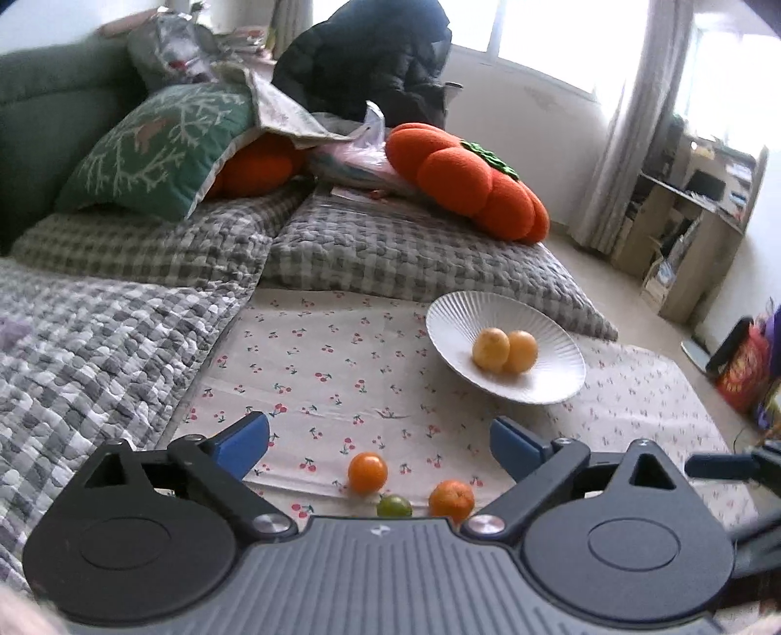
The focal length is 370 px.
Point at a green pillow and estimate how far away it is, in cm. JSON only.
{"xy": [158, 161], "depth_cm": 41.6}
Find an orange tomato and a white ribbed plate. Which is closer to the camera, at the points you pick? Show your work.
Orange tomato: pixel (367, 473), depth: about 27.7 cm
White ribbed plate: pixel (457, 316), depth: about 47.0 cm
Depths: 27.7 < 47.0
Closer: orange tomato
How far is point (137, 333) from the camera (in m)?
0.299
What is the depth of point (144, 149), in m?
0.415
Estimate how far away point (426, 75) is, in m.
1.097
